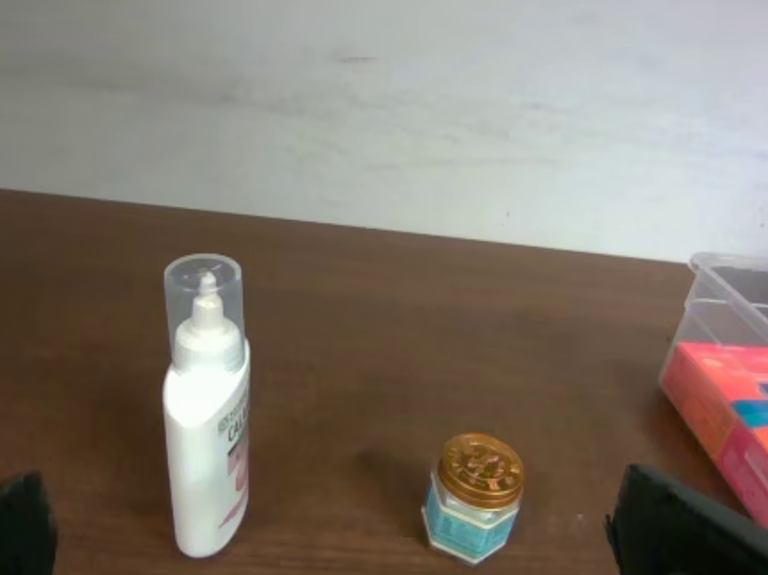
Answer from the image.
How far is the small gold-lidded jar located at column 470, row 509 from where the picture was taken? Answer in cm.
26.4 centimeters
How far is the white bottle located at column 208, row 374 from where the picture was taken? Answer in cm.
22.6 centimeters
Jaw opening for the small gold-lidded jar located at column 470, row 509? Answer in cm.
4.0 centimeters
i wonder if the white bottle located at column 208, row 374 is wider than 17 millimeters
yes
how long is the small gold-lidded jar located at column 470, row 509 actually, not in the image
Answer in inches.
2.4 inches
